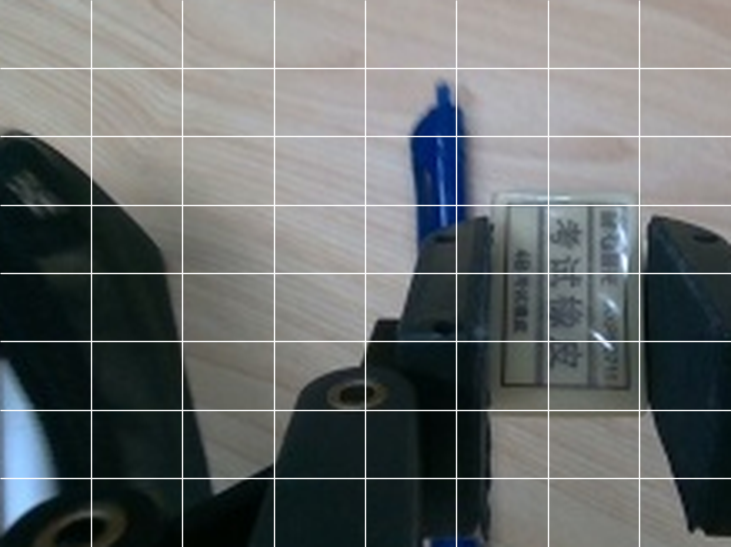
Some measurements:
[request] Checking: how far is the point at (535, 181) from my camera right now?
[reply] 20.1 centimeters.
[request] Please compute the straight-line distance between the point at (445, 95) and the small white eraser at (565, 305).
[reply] 12.4 centimeters.
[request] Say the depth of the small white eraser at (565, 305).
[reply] 10.2 centimeters.
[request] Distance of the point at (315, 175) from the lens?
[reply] 22.3 centimeters.
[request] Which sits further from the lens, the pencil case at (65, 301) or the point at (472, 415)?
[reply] The pencil case at (65, 301).
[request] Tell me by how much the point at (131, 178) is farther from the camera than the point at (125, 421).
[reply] 9.5 centimeters.
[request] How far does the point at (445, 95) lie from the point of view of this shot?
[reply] 21.1 centimeters.
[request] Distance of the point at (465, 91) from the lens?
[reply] 21.9 centimeters.
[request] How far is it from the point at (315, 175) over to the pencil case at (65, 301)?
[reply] 9.2 centimeters.
